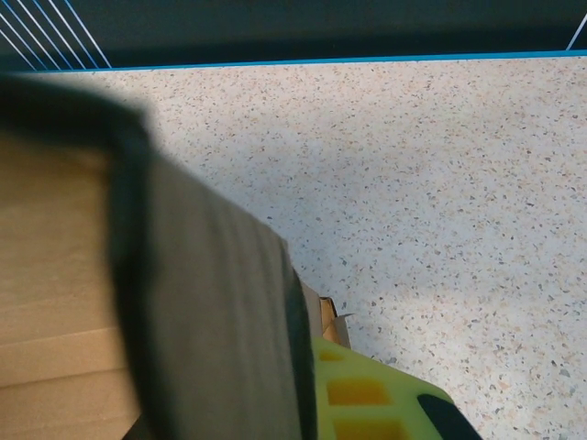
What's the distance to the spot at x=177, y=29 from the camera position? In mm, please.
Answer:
382 mm.
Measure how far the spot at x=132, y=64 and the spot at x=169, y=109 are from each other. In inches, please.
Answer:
4.6 in.
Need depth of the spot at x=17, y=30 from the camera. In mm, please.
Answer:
409 mm.
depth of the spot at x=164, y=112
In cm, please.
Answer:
37.0 cm.
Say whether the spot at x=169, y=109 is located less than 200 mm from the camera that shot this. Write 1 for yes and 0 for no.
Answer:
0
